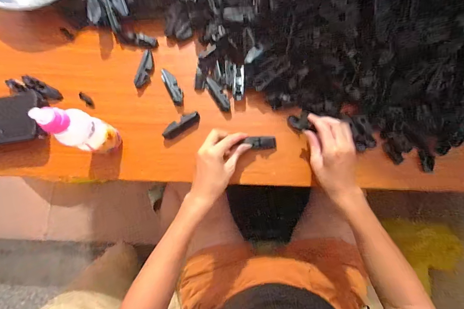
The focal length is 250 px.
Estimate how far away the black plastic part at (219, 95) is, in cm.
46.2
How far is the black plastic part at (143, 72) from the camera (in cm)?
47.2
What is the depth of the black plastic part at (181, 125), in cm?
45.5
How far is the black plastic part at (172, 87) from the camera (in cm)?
46.7
